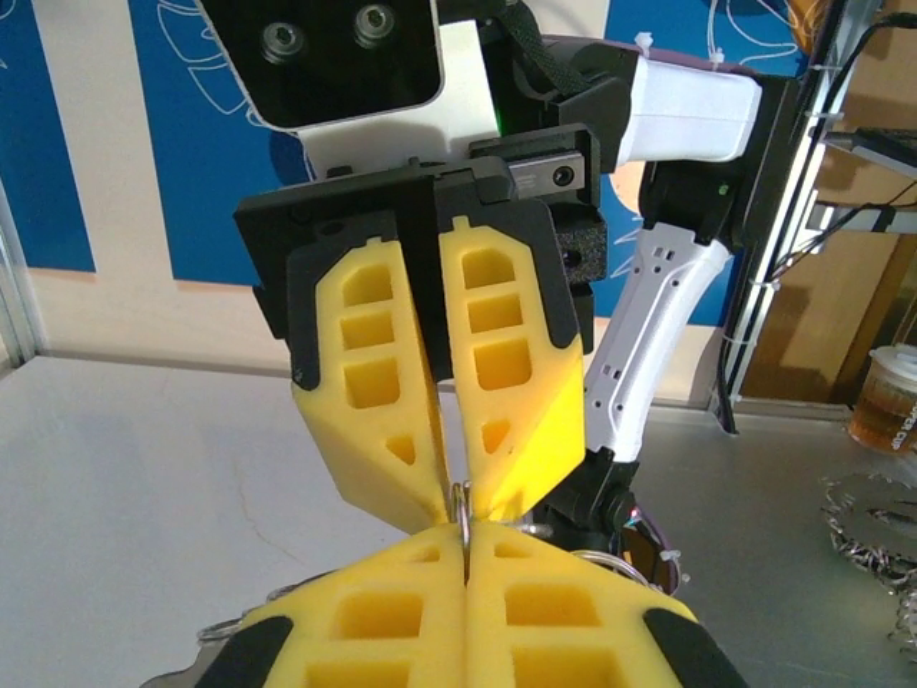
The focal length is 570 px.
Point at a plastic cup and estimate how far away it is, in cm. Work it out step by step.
Location: (886, 400)
Edges: (882, 347), (882, 450)
Size in pixels = 450 - 347 = 103 px
True size ≈ 13.9 cm
Distance from the camera = focal length · true size / size in pixels = 570 · 13.9 / 103 = 76.9 cm
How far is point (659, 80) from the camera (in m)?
0.300
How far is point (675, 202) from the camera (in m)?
0.431
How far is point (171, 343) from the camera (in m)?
0.837
